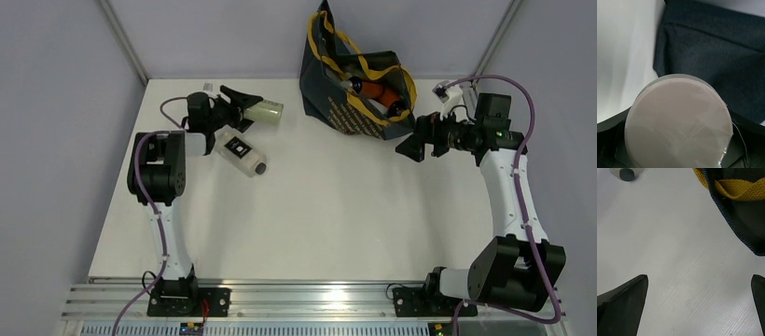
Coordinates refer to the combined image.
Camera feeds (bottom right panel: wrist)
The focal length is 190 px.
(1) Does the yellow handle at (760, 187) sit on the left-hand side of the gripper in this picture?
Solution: nope
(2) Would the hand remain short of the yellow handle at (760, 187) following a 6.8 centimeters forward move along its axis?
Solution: nope
